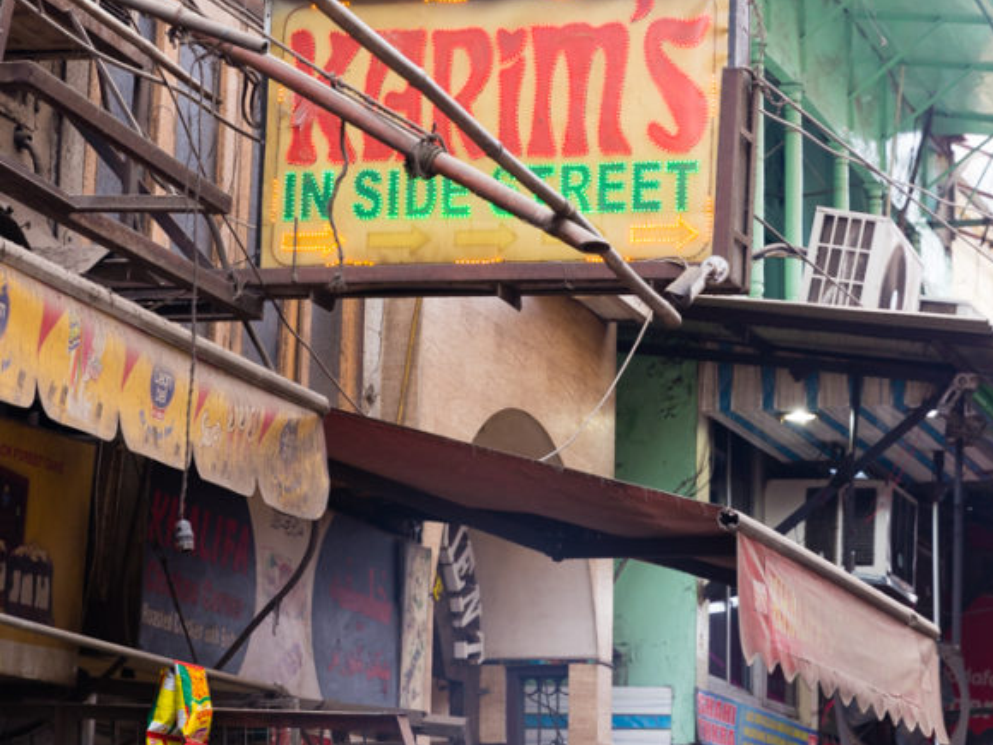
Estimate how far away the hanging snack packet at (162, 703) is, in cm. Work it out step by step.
Endpoints: (172, 669), (153, 733)
Physical span ≈ 20.8 cm
Span in the image = sqrt((172 - 153)^2 + (733 - 669)^2) = 67 px
Focal length ≈ 2240 px
Distance = focal length * physical span / span in the image = 2240 * 20.8 / 67 = 695.4 cm
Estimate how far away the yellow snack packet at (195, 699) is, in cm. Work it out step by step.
Endpoints: (192, 665), (196, 742)
Physical span ≈ 24.6 cm
Span in the image = sqrt((196 - 192)^2 + (742 - 665)^2) = 77 px
Distance = focal length * physical span / span in the image = 2240 * 24.6 / 77 = 715.6 cm
